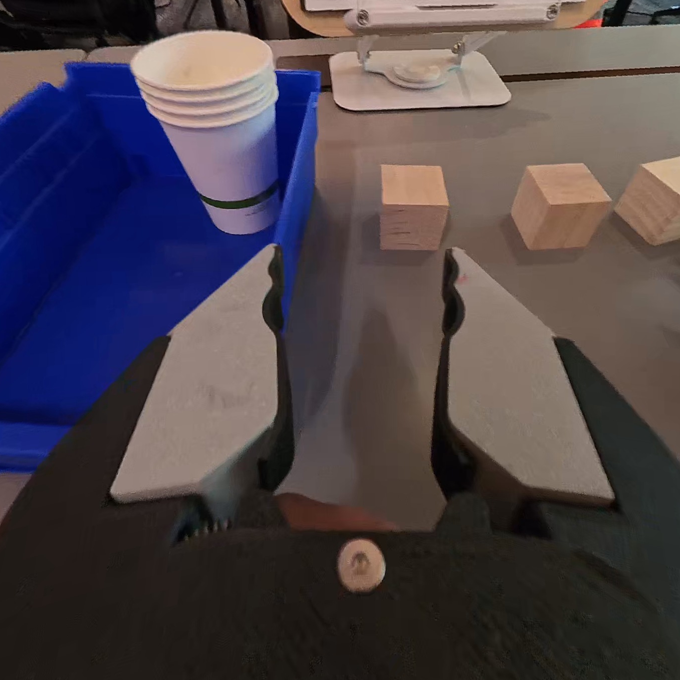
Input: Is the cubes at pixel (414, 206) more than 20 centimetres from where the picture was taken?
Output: Yep
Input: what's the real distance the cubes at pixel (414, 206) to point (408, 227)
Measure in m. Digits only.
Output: 0.021
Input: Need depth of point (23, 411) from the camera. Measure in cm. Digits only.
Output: 27.5
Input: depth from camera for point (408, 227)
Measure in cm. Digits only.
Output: 31.2
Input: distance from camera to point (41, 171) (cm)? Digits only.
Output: 30.2
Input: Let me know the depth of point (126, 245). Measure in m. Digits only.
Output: 0.346
